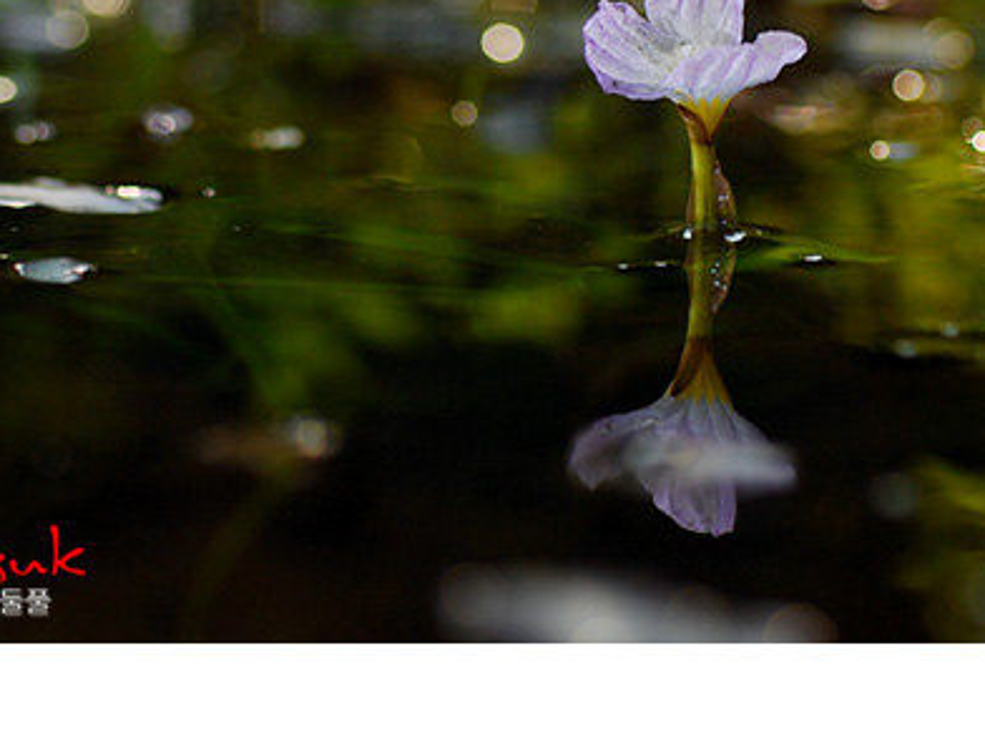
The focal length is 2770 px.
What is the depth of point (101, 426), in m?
0.31
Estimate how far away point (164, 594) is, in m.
0.29
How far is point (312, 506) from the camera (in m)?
0.30
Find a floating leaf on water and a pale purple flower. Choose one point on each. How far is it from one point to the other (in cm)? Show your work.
Floating leaf on water: pixel (18, 197), depth ≈ 38.0 cm
Pale purple flower: pixel (687, 41), depth ≈ 35.9 cm
Difference across the image ≈ 9.2 cm
Depth difference = 38.0 - 35.9 = 2.1 cm
Total distance = √(difference across the image² + depth difference²) = √(9.2² + 2.1²) = 9.4 cm
